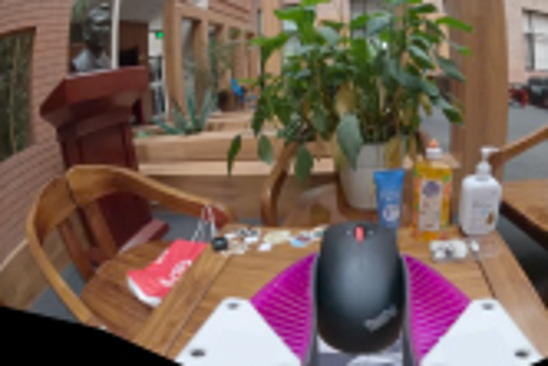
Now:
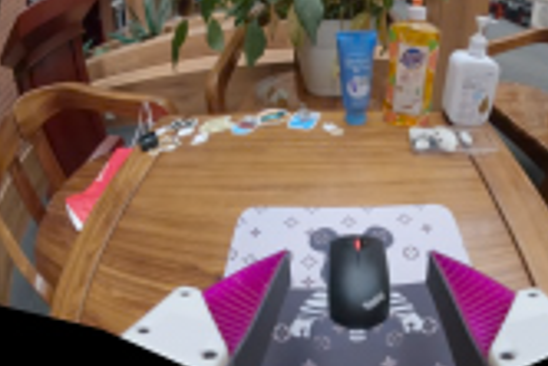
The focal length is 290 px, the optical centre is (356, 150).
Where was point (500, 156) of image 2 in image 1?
[501, 258]
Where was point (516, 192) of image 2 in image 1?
[511, 285]
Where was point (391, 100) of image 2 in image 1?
[416, 221]
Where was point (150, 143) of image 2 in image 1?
[221, 245]
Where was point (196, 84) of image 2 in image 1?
[243, 186]
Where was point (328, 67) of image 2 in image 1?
[366, 184]
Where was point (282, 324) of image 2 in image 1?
out of view
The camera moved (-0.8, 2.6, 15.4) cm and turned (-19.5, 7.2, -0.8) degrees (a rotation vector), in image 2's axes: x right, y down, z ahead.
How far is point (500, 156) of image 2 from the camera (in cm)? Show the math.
Match in image 1: (501, 258)
Lens distortion: too large to triangulate
Depth ≈ 43.2 cm
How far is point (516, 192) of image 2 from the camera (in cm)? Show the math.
Match in image 1: (511, 285)
Lens distortion: too large to triangulate
Depth ≈ 36.2 cm
